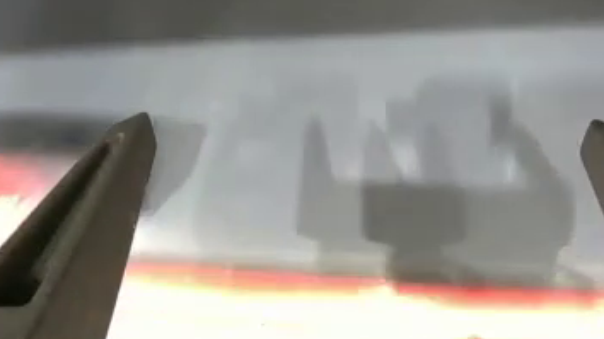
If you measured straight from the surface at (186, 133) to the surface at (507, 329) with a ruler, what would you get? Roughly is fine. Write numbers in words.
twenty-one centimetres
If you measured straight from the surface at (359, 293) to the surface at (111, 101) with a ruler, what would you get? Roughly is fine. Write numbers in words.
twenty centimetres
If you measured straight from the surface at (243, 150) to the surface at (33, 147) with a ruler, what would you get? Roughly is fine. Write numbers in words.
fourteen centimetres
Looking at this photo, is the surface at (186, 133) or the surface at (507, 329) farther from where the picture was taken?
the surface at (186, 133)
